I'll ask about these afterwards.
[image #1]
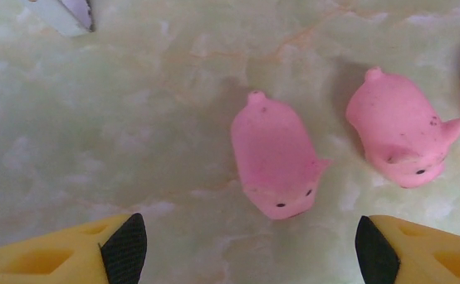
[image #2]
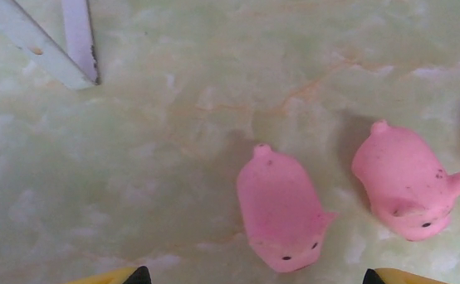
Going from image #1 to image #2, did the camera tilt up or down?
Up.
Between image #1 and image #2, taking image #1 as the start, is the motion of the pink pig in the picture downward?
Yes.
